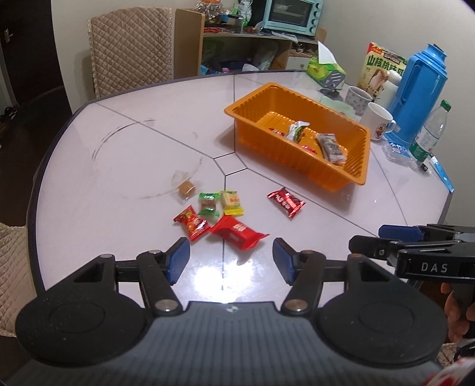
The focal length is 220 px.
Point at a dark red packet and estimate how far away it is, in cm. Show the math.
Pixel: (285, 202)
Opposite edges: (276, 190), (298, 211)
Span in the image = sqrt((298 - 276)^2 + (211 - 190)^2) = 30 px
Real span ≈ 4.9 cm
Distance from the camera = focal length * real span / span in the image = 220 * 4.9 / 30 = 35.9 cm
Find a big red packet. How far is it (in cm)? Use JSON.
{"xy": [239, 232], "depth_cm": 27.4}
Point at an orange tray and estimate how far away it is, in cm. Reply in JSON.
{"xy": [360, 175], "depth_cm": 32.4}
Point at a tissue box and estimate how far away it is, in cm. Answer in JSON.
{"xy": [325, 69], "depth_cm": 67.8}
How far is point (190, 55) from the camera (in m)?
1.022
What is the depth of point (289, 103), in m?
0.497
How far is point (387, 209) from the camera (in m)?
0.376
